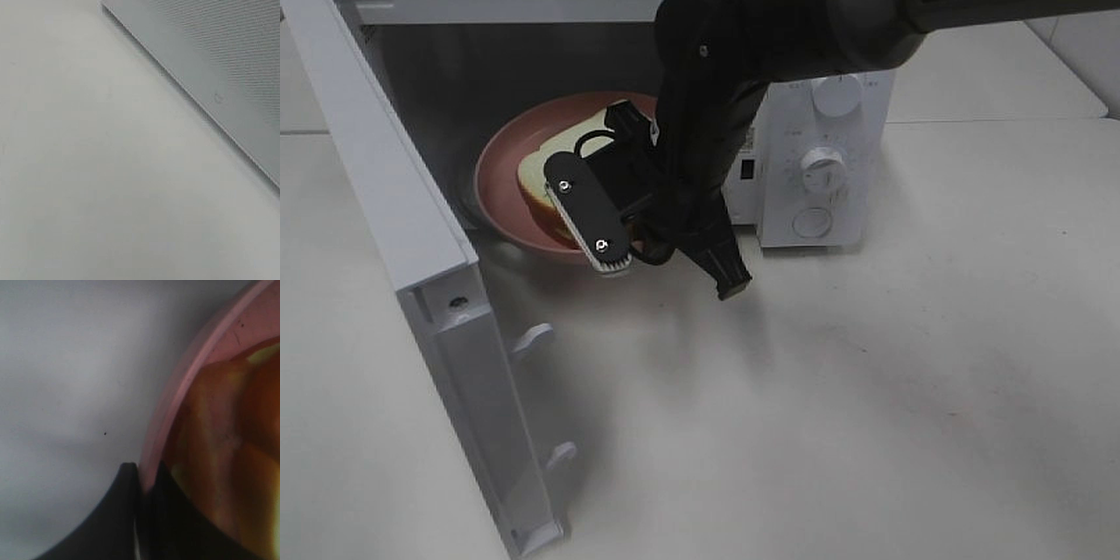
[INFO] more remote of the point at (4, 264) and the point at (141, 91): The point at (141, 91)
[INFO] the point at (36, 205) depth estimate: 40.4 cm
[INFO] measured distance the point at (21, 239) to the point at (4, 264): 2.1 cm
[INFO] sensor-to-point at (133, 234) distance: 39.8 cm
